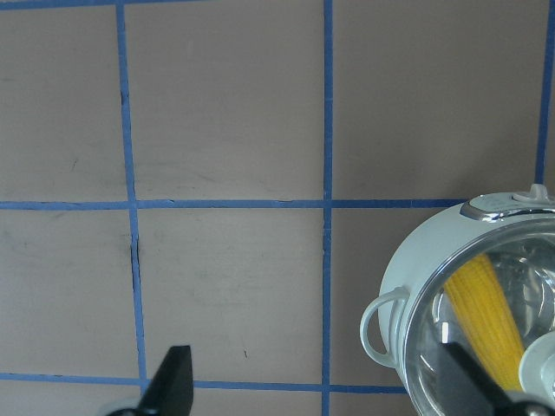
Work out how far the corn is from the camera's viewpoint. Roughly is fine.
approx. 382 millimetres
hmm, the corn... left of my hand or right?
right
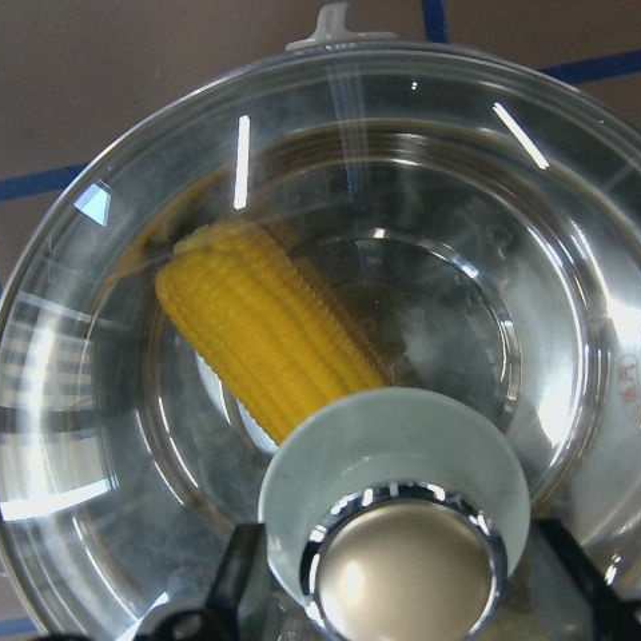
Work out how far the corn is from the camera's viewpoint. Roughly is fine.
approx. 222 millimetres
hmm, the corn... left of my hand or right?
left
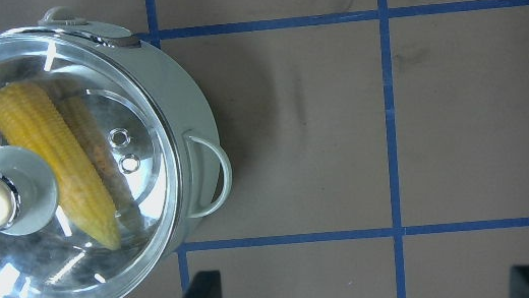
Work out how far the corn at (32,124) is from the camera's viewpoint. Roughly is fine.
approx. 417 millimetres
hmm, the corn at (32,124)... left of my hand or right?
left
